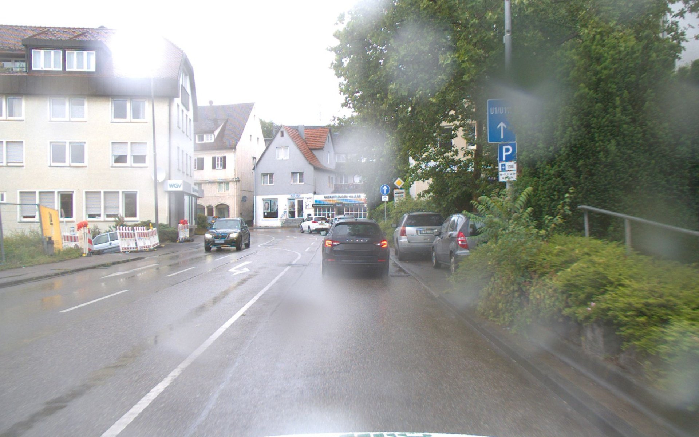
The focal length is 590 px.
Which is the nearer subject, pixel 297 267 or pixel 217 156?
pixel 297 267

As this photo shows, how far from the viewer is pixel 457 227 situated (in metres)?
12.9

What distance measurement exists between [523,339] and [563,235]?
1851 millimetres

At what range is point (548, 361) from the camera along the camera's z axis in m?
6.01

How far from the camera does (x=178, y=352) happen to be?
266 inches

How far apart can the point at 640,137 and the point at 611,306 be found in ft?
15.4

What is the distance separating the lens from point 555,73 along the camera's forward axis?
33.7 feet

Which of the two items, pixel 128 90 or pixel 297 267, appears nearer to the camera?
pixel 297 267

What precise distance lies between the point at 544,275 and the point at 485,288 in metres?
1.96

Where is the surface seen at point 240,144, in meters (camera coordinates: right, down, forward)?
(-14.30, -8.29, 72.92)

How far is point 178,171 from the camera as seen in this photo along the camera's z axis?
3977cm

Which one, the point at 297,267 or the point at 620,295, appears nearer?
the point at 620,295

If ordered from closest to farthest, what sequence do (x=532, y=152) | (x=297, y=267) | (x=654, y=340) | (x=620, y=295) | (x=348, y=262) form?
(x=654, y=340), (x=620, y=295), (x=532, y=152), (x=348, y=262), (x=297, y=267)

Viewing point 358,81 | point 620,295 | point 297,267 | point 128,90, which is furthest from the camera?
point 128,90

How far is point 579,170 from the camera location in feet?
30.4

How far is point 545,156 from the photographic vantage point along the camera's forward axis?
9.80 metres

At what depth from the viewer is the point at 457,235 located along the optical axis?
12.8 m

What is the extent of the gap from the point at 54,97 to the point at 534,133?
35.3 meters

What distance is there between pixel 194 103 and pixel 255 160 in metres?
30.5

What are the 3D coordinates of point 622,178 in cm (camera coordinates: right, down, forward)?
(408, -52, 898)

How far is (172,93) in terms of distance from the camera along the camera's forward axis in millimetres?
38005

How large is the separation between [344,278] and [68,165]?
29028 mm

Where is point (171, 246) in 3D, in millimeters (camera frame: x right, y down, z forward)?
(-10706, 1740, 34183)
